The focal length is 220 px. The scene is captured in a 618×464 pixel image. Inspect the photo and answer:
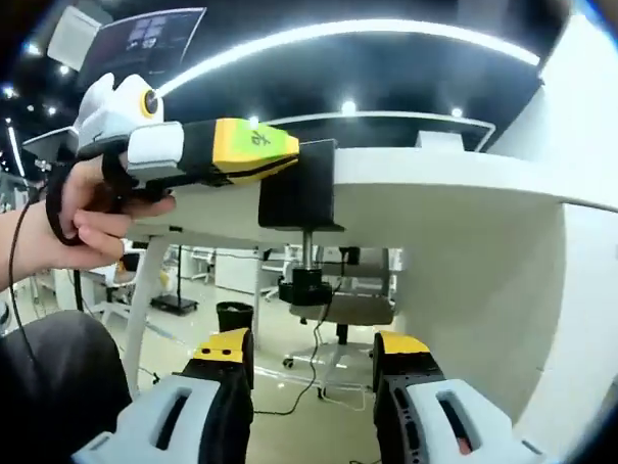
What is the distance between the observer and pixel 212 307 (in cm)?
208.4

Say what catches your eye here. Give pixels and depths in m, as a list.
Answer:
- black round knob (306,285): 0.140 m
- black metal C-shaped clamp fixture (298,201): 0.128 m
- white desk (460,172): 0.104 m

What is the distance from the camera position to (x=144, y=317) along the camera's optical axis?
19.14 inches

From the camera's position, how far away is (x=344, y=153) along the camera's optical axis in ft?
0.413

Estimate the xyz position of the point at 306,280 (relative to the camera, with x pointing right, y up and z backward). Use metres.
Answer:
(-0.001, -0.032, -0.141)

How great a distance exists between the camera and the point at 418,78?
2018 millimetres

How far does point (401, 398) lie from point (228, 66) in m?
3.224

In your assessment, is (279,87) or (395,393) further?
(279,87)

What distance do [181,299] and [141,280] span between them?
172.9 centimetres

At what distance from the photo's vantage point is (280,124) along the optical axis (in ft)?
10.625

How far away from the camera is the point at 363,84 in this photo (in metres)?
2.361

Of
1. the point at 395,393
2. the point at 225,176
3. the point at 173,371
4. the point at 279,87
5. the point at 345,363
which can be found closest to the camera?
the point at 395,393

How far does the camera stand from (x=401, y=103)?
2576mm

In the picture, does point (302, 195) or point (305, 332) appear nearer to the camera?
point (302, 195)

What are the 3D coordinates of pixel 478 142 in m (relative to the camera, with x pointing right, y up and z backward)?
(3.187, 1.683, -2.866)

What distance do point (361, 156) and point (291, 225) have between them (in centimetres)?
6.0

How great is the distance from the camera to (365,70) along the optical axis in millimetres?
2099

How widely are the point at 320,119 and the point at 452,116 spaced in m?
2.151
